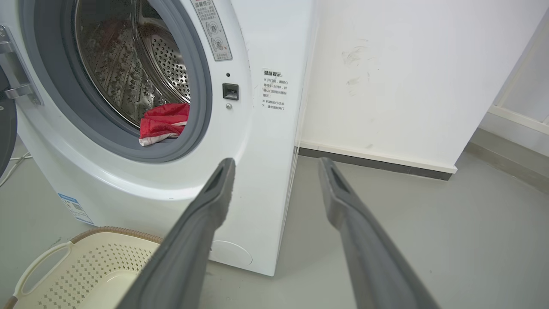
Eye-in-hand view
Find the distance between the dark skirting at pixel [378, 163] and point [70, 118]. Answer: 104.0 cm
Find the distance between point [115, 217] and the clothes at pixel [165, 122]. Answer: 29.6 cm
Find the distance between point [452, 46] and point [266, 57]. Answer: 75.7 cm
Find the distance between point [366, 92] and point [268, 39]. Answer: 68.6 cm
the camera and point [115, 217] more than 20 cm apart? Answer: Yes
Along the viewing direction, how far away is the dark skirting at pixel [378, 163]? Answer: 94.4 cm
